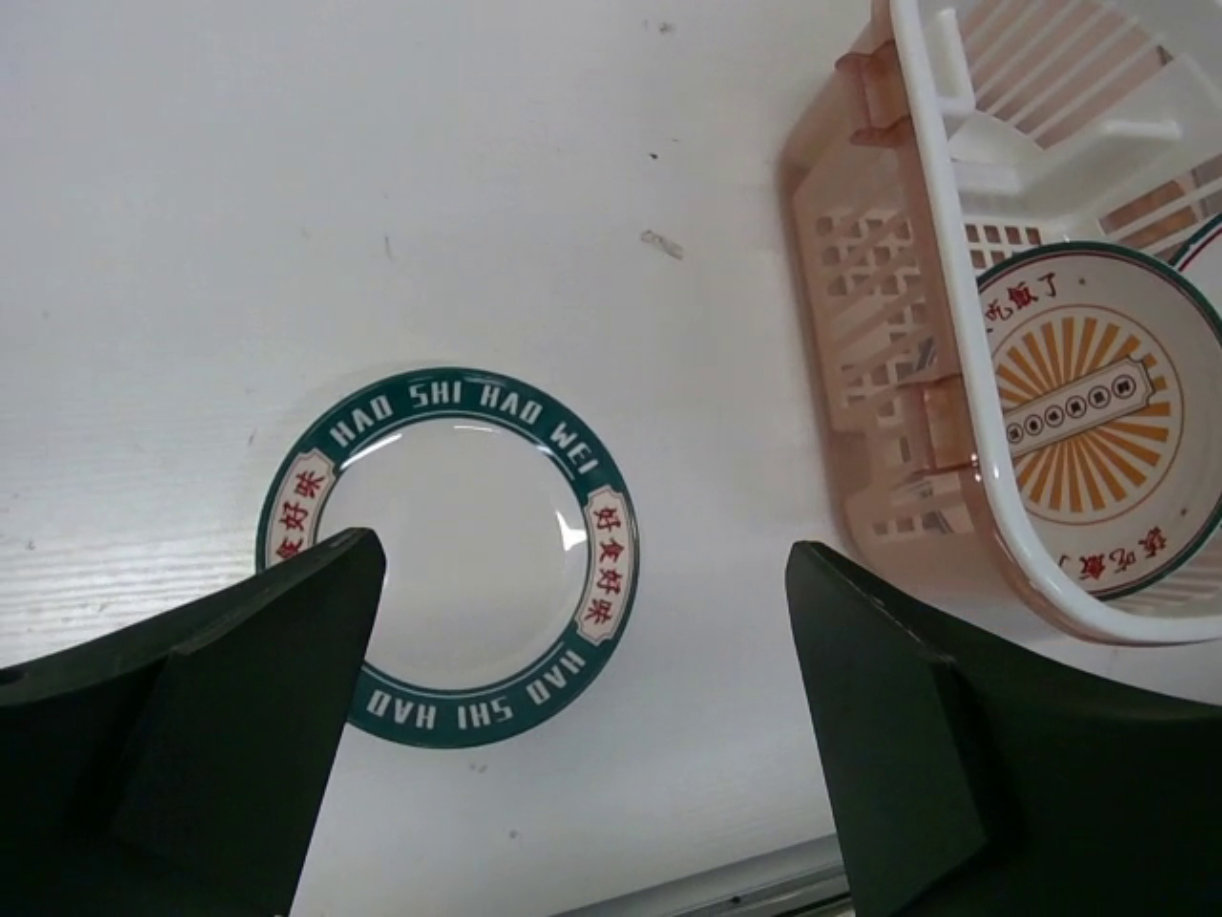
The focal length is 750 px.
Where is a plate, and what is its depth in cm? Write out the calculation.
Location: (493, 497)
Edge pixels: (363, 390), (555, 714)
Size in pixels = sqrt((555 - 363)^2 + (714 - 390)^2) = 377 px
Actual size: about 19.9 cm
Depth = focal length * actual size / size in pixels = 750 * 19.9 / 377 = 39.6 cm
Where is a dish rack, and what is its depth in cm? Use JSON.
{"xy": [982, 132], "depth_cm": 57.2}
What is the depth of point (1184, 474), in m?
0.364
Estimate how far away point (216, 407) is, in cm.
38.9
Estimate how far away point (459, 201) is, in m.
0.453
